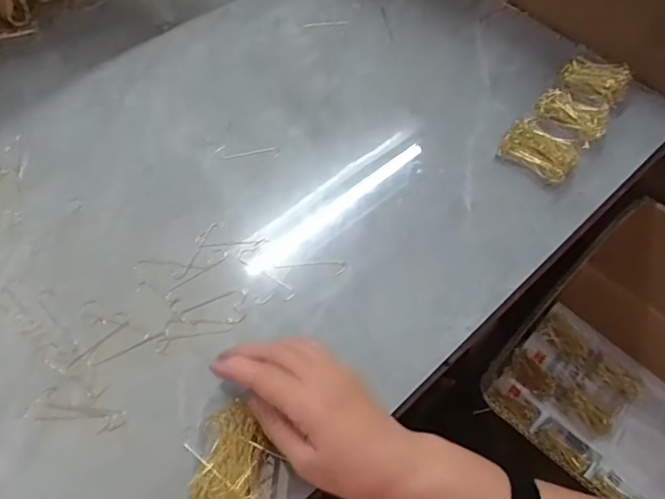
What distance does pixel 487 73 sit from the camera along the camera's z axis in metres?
0.61

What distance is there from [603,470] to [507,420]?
1.151 feet

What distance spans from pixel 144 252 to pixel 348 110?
26.2 centimetres

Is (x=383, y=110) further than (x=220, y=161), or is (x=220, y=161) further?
(x=383, y=110)

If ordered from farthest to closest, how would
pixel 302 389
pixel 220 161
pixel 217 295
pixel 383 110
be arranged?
pixel 383 110 → pixel 220 161 → pixel 217 295 → pixel 302 389

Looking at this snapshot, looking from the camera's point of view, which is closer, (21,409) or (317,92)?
(21,409)

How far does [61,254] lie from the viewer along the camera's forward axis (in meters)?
0.46

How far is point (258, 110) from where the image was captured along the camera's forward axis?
1.839ft

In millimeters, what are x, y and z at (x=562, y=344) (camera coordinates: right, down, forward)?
(351, 145, 820)

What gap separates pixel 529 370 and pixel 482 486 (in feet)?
1.60

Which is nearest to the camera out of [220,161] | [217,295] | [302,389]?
[302,389]

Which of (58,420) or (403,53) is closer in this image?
(58,420)

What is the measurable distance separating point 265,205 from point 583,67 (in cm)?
39.1

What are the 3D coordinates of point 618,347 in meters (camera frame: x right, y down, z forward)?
(0.435, 0.149, 0.816)

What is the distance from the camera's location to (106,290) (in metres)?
0.45

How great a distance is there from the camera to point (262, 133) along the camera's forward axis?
1.786ft

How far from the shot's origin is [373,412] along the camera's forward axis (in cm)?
35.3

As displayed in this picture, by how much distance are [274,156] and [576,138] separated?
314 millimetres

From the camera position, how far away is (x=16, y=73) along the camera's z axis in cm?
57.7

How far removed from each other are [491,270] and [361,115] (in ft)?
0.71

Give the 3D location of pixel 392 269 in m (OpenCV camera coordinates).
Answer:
(0.053, 0.017, 0.472)

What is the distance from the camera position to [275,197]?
1.648 ft

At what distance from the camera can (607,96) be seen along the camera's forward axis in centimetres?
58.8
